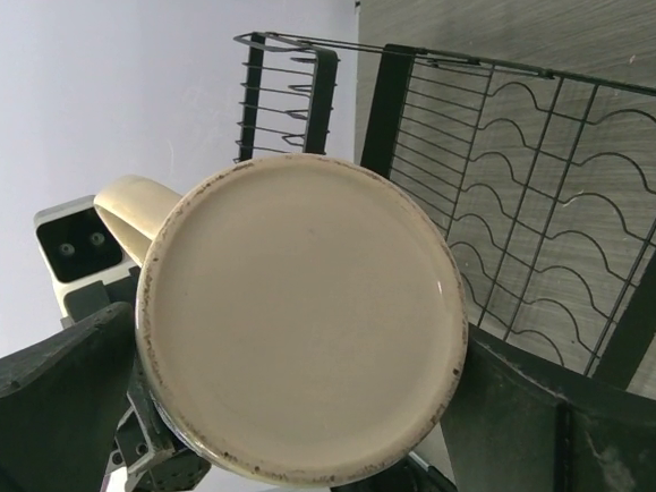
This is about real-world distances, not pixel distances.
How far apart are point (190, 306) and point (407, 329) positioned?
4.7cm

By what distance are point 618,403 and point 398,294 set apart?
0.150ft

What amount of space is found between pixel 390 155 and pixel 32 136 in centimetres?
53.4

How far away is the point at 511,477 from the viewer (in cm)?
9.2

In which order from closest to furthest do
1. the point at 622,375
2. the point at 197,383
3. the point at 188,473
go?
the point at 197,383 → the point at 188,473 → the point at 622,375

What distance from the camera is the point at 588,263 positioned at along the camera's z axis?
1.455 feet

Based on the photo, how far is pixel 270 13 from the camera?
0.83m

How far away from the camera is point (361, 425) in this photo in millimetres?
103

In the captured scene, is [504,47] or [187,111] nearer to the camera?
[504,47]

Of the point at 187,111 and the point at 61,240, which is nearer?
the point at 61,240

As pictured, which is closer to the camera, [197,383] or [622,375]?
[197,383]

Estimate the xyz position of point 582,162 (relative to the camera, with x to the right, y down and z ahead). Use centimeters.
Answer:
(21.6, -7.1, 43.6)

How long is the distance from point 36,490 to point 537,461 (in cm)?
8.8

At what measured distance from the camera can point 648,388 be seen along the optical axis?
1.369 feet

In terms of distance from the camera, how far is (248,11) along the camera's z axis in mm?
813

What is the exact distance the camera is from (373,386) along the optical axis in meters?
0.10

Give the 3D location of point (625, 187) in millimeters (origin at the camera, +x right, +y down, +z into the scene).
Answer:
(239, -47, 414)

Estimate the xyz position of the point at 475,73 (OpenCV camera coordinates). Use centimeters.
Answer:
(16.0, -18.9, 55.2)

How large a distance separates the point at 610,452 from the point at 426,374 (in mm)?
45

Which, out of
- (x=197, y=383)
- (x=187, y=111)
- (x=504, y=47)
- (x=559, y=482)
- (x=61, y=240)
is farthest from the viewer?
(x=187, y=111)

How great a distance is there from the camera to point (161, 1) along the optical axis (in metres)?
0.75

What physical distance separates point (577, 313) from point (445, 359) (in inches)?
15.90

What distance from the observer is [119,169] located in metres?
0.77
